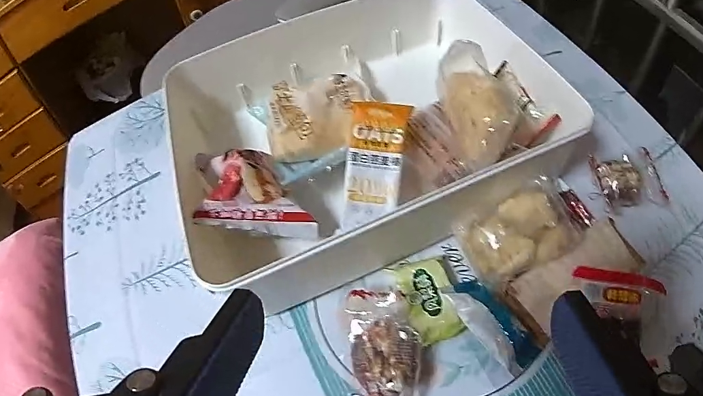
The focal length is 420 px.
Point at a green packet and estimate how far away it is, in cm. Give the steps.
Pixel: (418, 281)
Endpoints: (411, 261), (447, 338)
Size in the image = √((447 − 411)² + (338 − 261)²) = 85 px
Actual size ≈ 6.4 cm
Distance from the camera = focal length × actual size ÷ size in the image = 420 × 6.4 ÷ 85 = 31.6 cm
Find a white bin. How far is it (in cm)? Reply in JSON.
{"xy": [399, 31], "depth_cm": 45.3}
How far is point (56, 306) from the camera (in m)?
0.450
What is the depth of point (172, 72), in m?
0.350
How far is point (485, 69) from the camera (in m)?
0.307
